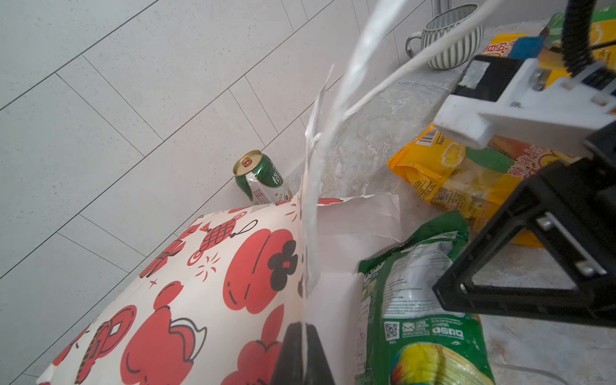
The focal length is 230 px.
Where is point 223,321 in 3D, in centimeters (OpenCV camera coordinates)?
(-5.1, 7.2, 13.4)

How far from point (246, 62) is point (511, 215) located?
43.2 cm

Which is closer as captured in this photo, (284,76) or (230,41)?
(230,41)

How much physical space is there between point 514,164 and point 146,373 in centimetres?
35.0

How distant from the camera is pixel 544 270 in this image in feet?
0.730

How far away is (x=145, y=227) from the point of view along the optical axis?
0.398 metres

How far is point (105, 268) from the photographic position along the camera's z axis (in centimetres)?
37.8

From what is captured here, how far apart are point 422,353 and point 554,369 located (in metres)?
0.120

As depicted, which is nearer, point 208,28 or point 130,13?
point 130,13

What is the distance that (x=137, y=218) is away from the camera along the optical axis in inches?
15.24

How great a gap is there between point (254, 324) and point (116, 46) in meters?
0.394

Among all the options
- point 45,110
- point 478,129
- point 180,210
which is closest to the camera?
point 478,129

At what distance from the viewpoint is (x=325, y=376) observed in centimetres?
6.1

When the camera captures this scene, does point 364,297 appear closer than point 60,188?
Yes

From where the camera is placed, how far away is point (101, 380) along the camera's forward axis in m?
0.144

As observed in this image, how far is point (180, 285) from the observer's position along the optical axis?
17.5cm

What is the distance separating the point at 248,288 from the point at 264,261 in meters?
0.018

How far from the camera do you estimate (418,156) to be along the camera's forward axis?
1.015 ft

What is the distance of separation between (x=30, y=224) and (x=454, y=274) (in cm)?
51.4

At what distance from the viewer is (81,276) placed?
36.0 centimetres

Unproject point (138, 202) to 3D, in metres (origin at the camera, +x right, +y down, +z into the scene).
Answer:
(-0.289, 0.016, 0.382)

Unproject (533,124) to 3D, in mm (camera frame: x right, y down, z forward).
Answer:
(119, -33, 129)

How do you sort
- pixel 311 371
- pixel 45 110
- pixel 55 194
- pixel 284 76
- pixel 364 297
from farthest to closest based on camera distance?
pixel 284 76 → pixel 55 194 → pixel 45 110 → pixel 364 297 → pixel 311 371
